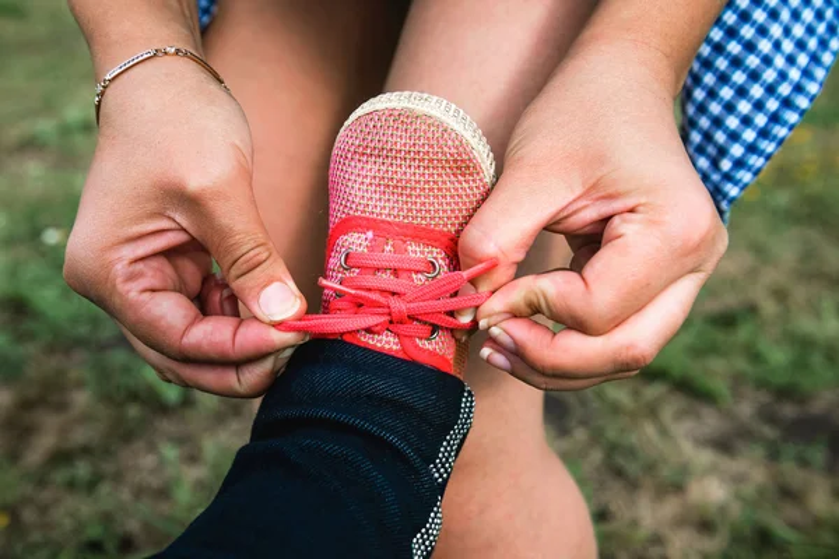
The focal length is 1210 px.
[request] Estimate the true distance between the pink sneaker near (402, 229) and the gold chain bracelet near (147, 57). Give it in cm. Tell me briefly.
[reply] Straight-line distance, the pink sneaker near (402, 229) to the gold chain bracelet near (147, 57): 13.1 centimeters.
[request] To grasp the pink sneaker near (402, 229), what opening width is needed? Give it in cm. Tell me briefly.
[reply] A gripper closing on the pink sneaker near (402, 229) needs an opening of about 7.0 centimeters.
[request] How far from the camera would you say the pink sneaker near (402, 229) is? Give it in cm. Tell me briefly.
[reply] The pink sneaker near (402, 229) lies at roughly 50.2 centimeters from the camera.
